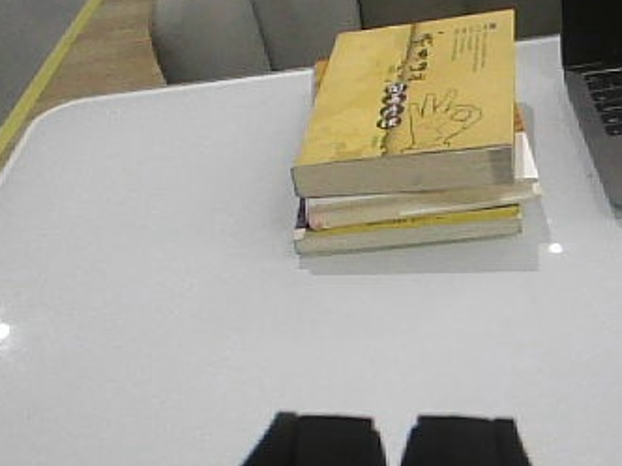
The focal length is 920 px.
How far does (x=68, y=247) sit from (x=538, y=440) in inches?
15.10

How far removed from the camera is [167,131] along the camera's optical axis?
2.658ft

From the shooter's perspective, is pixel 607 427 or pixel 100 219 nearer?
pixel 607 427

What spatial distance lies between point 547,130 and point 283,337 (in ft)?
0.931

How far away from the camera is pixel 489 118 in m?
0.593

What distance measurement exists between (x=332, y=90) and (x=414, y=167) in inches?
4.84

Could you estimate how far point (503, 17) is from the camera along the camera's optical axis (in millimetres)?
718

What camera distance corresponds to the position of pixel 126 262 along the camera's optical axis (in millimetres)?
658

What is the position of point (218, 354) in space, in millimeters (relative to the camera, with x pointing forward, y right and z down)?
(558, -56, 73)

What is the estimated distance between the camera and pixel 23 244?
0.702 m

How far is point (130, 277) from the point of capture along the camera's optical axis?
64.2 cm

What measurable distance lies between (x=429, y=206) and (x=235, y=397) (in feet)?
0.601

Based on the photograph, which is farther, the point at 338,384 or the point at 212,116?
the point at 212,116

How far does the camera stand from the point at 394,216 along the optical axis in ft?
1.995

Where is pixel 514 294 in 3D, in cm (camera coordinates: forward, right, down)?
(55.1, 12.4, 3.8)

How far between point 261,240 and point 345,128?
0.326ft

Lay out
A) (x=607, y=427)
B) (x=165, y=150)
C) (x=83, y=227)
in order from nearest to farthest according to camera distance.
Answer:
(x=607, y=427)
(x=83, y=227)
(x=165, y=150)

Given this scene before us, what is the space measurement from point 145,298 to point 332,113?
18.0 centimetres

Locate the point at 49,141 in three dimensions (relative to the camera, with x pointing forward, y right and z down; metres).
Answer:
(0.835, -0.227, -0.079)

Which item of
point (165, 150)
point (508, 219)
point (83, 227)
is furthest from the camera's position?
point (165, 150)

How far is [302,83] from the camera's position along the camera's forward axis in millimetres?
843

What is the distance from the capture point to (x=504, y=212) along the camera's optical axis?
1.959 feet

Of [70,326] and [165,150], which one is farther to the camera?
[165,150]
